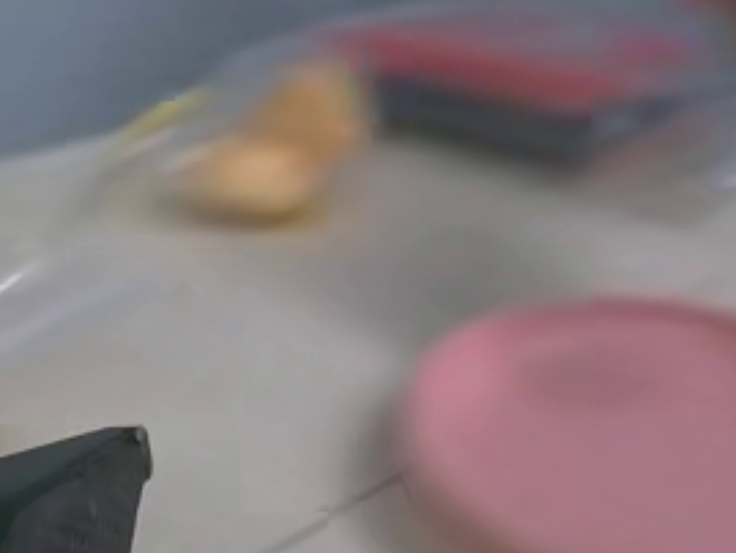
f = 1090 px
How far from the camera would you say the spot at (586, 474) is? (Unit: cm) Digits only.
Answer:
36.4
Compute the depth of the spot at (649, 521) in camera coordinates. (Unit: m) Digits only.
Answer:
0.341
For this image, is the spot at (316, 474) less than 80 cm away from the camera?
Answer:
yes
